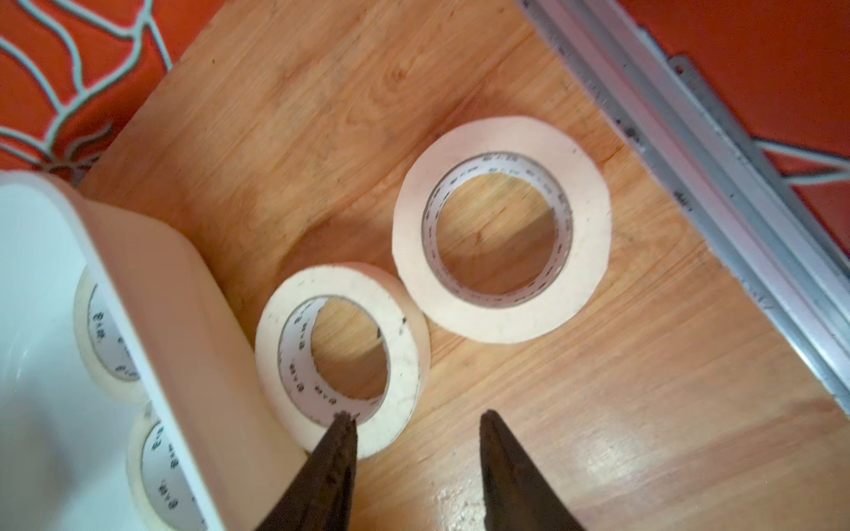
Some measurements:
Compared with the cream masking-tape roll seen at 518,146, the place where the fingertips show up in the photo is lower.
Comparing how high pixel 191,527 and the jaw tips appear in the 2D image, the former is lower.
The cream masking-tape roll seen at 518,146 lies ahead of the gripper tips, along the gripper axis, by 11 cm.
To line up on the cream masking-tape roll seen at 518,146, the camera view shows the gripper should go up.
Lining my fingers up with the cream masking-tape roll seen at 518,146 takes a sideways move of 5 cm right.
